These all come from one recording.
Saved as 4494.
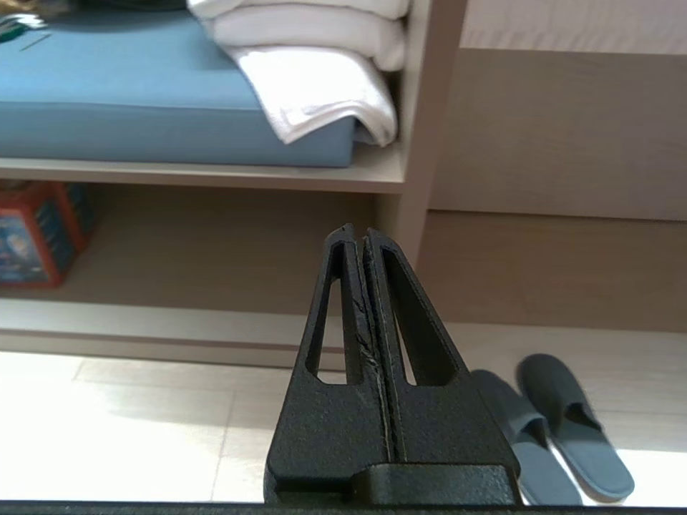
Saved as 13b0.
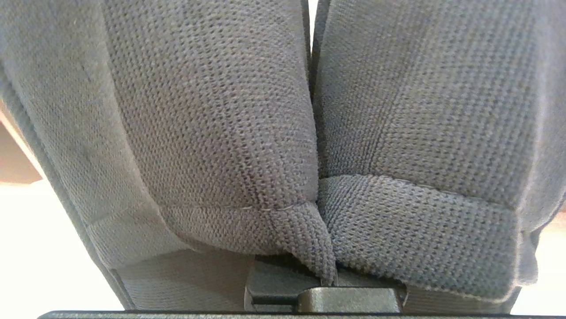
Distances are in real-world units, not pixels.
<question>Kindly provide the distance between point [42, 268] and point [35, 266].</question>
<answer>Around 0.021 m, point to point.</answer>
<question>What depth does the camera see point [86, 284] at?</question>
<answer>0.699 m, roughly.</answer>
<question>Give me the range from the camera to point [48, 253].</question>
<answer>Somewhere near 0.743 m.</answer>
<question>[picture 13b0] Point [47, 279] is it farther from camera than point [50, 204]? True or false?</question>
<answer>false</answer>
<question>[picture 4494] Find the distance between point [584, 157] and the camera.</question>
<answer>1.130 m or so.</answer>
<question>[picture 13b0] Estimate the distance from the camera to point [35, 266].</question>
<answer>That's 0.718 m.</answer>
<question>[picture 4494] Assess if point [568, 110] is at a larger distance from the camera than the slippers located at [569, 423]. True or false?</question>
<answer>true</answer>
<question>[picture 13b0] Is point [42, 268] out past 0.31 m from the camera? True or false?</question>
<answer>true</answer>
